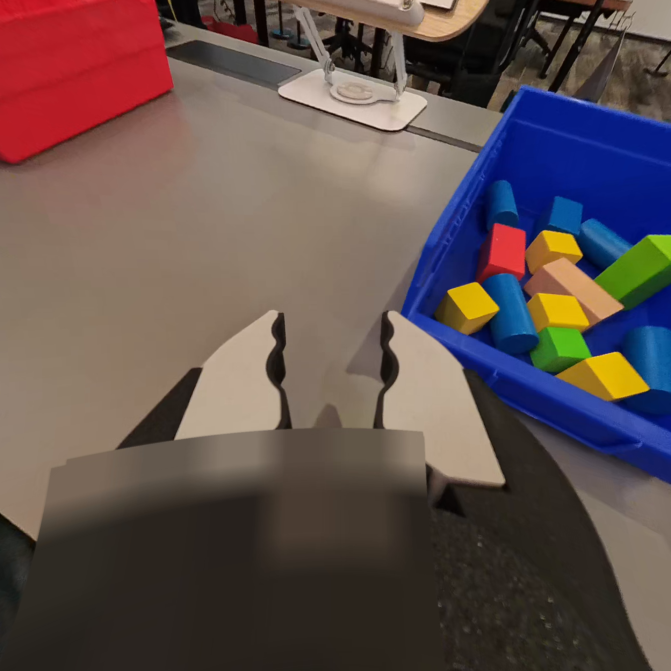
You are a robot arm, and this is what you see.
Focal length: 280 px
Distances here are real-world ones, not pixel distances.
The distance from the spot at pixel (263, 410) to the spot at pixel (651, 59) is 247.3 in.
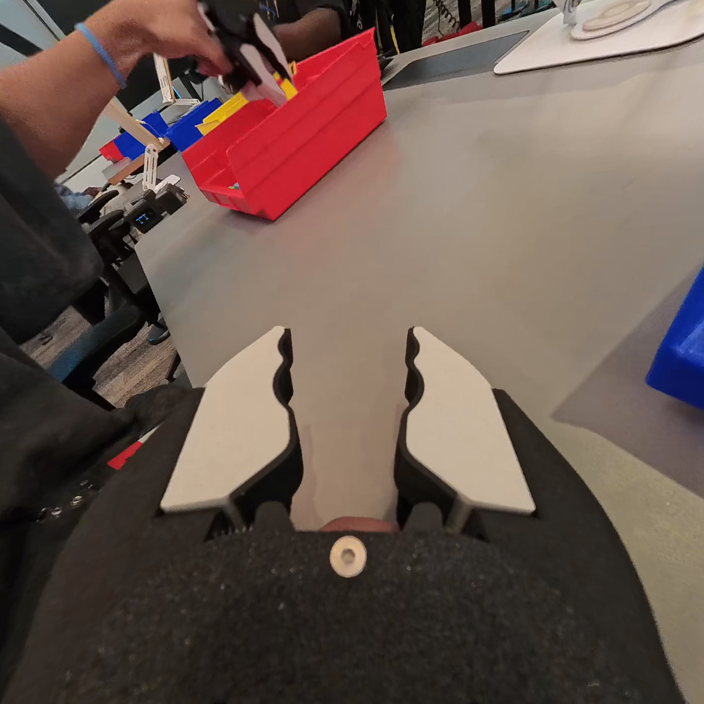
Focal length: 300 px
The distance from the spot at pixel (541, 469) to the spot at pixel (31, 77) is 23.8 in.
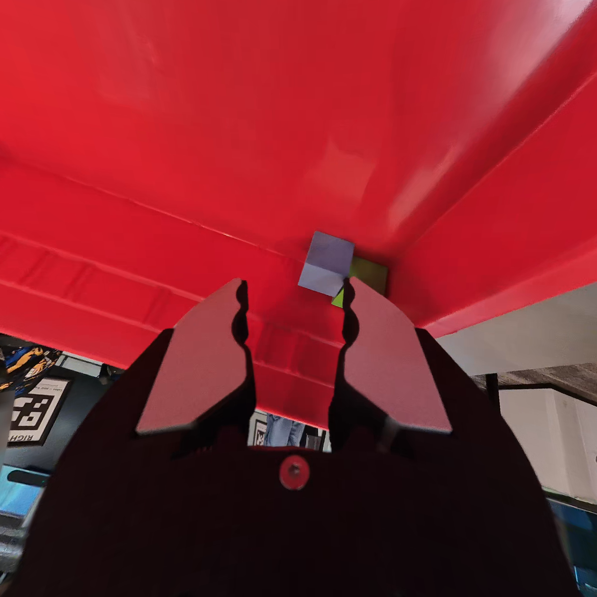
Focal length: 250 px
The distance from the spot at pixel (572, 264) to the spot at pixel (532, 424) is 107.7 in.
